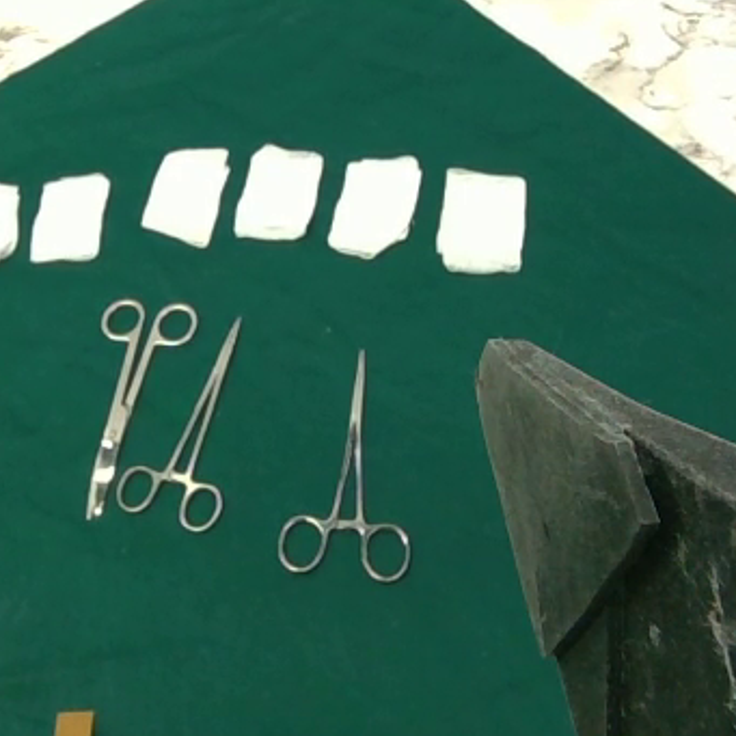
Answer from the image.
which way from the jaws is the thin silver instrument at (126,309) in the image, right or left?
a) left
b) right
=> a) left
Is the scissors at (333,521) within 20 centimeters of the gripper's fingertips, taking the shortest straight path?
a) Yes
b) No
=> b) No
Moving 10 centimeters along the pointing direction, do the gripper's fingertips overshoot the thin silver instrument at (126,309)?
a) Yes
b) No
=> b) No
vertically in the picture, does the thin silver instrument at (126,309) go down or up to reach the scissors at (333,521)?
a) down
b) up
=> a) down
